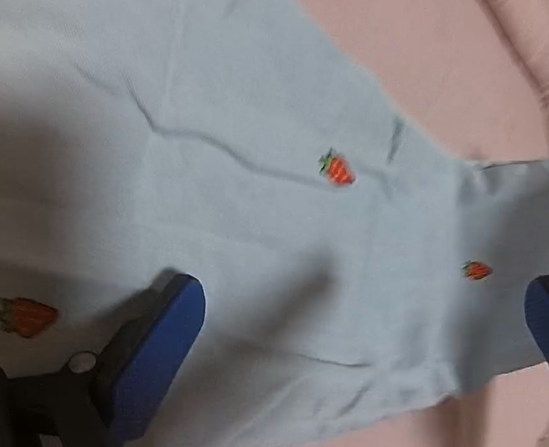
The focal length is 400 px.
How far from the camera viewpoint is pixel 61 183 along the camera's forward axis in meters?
0.100

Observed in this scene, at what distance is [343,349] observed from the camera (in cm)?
17.2

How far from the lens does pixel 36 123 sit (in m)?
0.094

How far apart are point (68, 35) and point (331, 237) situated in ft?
0.426

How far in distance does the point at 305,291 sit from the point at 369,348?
5.2 cm

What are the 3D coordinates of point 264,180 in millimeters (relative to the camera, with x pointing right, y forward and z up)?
(-4, 150, 16)

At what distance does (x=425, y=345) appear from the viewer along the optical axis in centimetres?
21.5

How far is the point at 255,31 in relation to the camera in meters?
0.148

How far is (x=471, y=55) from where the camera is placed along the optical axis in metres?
0.331

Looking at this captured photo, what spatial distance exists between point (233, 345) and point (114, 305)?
0.149 feet

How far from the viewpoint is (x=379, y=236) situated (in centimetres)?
19.6

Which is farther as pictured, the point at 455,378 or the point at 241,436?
the point at 455,378

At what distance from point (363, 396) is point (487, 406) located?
17.9 centimetres

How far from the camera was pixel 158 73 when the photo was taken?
0.120 metres

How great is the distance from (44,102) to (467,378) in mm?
260

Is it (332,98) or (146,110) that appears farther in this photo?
(332,98)

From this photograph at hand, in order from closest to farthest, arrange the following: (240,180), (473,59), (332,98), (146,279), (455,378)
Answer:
1. (146,279)
2. (240,180)
3. (332,98)
4. (455,378)
5. (473,59)

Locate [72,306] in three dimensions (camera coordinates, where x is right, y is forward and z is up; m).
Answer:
(-0.058, 0.100, -0.024)

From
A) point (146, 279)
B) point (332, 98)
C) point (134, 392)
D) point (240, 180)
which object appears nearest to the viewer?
point (134, 392)

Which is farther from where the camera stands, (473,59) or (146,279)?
(473,59)

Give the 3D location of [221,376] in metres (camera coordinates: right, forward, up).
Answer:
(-0.020, 0.131, -0.053)

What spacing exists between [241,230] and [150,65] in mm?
64

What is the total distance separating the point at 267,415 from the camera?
14.0 centimetres
